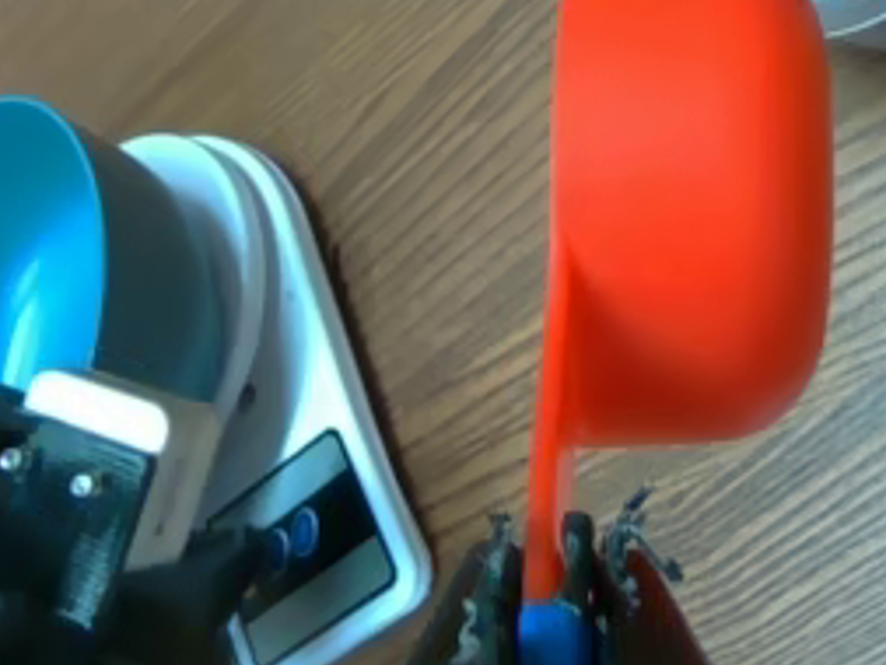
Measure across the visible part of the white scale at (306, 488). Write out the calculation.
Actual size ~ 19.0 cm
Edges: (243, 145), (328, 663)
Apparent size = sqrt((328 - 243)**2 + (663 - 145)**2) = 525 px
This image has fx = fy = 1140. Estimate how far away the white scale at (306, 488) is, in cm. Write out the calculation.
Depth = focal length * actual size / apparent size = 1140 * 19.0 / 525 = 41.3 cm
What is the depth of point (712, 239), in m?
0.10
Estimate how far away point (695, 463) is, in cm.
32.8
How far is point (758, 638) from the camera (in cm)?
30.5
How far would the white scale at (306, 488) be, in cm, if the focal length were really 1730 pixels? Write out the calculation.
Depth = focal length * actual size / apparent size = 1730 * 19.0 / 525 = 62.6 cm
